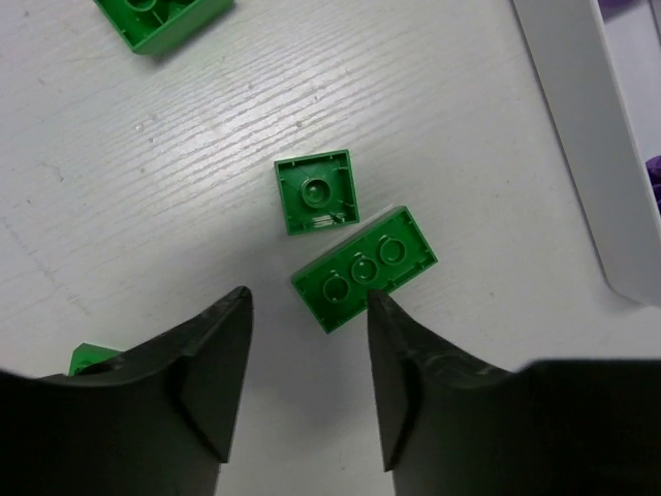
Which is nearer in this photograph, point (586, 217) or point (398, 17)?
point (398, 17)

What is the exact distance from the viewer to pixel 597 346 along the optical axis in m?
0.226

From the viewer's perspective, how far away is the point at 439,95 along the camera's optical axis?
0.192 metres

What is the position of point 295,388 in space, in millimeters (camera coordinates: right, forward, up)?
(-14, 210, -70)

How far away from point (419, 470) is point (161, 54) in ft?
0.607

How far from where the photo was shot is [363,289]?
0.634 feet

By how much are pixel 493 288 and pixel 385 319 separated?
12.7 centimetres

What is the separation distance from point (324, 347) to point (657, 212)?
0.523ft

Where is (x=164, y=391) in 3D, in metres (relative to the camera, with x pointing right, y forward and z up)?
(-0.027, 0.070, -0.024)

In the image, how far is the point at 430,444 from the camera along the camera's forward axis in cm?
6.3

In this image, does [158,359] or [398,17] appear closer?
[158,359]

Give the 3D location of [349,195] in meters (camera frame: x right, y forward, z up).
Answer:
(0.012, 0.180, 0.025)

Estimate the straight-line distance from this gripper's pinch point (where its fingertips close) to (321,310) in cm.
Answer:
4.3

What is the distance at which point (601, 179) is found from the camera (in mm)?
186

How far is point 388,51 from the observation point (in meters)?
0.186

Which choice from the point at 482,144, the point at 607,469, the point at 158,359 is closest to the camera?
the point at 607,469

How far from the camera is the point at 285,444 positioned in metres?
0.215

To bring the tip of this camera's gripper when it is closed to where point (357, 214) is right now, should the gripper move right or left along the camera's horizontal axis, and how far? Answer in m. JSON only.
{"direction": "right", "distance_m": 0.021}

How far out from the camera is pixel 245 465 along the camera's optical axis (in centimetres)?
21.4

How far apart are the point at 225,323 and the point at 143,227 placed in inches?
3.97

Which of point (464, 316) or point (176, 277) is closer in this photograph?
point (176, 277)

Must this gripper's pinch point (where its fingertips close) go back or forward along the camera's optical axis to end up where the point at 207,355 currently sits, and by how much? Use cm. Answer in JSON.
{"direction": "back", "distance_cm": 5.5}

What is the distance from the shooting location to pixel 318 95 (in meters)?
0.186

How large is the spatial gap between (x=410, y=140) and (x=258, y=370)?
0.448 ft

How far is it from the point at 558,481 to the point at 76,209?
202mm

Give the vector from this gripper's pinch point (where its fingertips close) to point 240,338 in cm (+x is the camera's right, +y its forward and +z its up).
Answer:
(-2.1, -2.0, -1.1)

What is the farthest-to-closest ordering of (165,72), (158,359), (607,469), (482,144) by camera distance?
(482,144), (165,72), (158,359), (607,469)
